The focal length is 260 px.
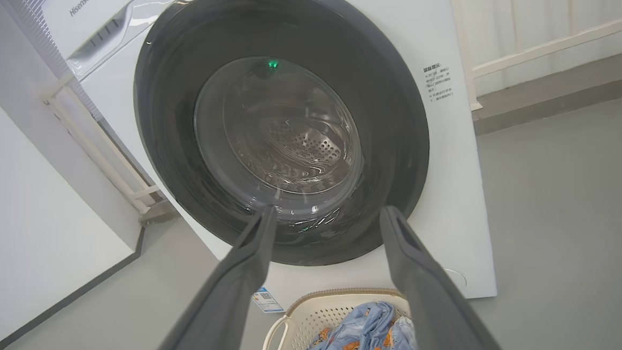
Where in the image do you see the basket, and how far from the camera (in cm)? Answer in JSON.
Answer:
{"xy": [327, 305], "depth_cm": 54.5}

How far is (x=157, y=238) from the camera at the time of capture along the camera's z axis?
1.484m

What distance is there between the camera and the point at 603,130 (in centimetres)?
73.9

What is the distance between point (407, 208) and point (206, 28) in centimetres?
36.3

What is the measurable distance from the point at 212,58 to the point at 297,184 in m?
0.250

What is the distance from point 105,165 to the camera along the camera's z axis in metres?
1.506

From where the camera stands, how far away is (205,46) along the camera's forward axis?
0.348 metres

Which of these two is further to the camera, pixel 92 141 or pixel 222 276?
pixel 92 141

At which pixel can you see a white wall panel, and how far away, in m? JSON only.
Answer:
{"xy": [33, 219], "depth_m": 1.183}

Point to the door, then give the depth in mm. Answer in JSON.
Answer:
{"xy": [385, 85], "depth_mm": 303}

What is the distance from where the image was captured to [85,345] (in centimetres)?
96.0

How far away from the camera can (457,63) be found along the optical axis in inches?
11.87

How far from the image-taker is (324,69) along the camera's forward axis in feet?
1.079

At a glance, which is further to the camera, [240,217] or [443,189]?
[240,217]

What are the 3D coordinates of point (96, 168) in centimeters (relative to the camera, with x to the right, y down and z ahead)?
(-119.9, -3.4, 148.2)

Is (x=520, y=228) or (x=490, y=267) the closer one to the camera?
(x=490, y=267)

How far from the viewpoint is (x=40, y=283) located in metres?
1.265

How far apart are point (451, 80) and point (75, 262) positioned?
5.723 feet

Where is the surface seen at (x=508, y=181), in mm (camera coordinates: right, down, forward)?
(580, 20, 748)

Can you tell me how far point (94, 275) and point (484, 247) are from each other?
5.630 ft
